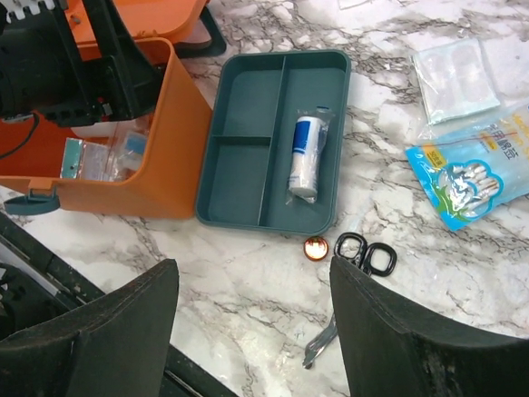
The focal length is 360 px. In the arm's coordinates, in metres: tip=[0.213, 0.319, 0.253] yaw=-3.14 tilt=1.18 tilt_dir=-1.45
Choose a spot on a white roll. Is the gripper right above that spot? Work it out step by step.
White roll: at (310, 126)
Going straight down, the gripper lands at: (325, 301)
Error right in the image ≈ -0.001 m
Error up in the image ≈ 0.182 m
Image right, in the arm's axes = (cos(yaw), sin(yaw)) = (cos(-3.14), sin(-3.14)) = (-1.000, -0.002)
Image up, in the arm's axes = (-sin(yaw), cos(yaw)) = (0.002, -1.000)
Move = error right · image right + error up · image up = -0.001 · (-1.000, -0.002) + 0.182 · (0.002, -1.000) = (0.001, -0.182) m
Goal = tip + move = (0.213, 0.319) + (0.001, -0.182) = (0.214, 0.137) m
Length of the move = √(0.001² + (-0.182)²) = 0.182 m
Lined up (within 0.02 m)? 0.182 ≥ 0.02, so no
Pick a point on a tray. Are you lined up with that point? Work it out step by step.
Tray: at (263, 88)
Going straight down, the gripper lands at: (325, 301)
Error right in the image ≈ -0.061 m
Error up in the image ≈ 0.262 m
Image right, in the arm's axes = (cos(yaw), sin(yaw)) = (cos(-3.14), sin(-3.14)) = (-1.000, -0.002)
Image up, in the arm's axes = (-sin(yaw), cos(yaw)) = (0.002, -1.000)
Move = error right · image right + error up · image up = -0.061 · (-1.000, -0.002) + 0.262 · (0.002, -1.000) = (0.062, -0.262) m
Goal = tip + move = (0.213, 0.319) + (0.062, -0.262) = (0.275, 0.057) m
Length of the move = √(0.062² + (-0.262)²) = 0.269 m
Lined up (within 0.02 m)? 0.269 ≥ 0.02, so no
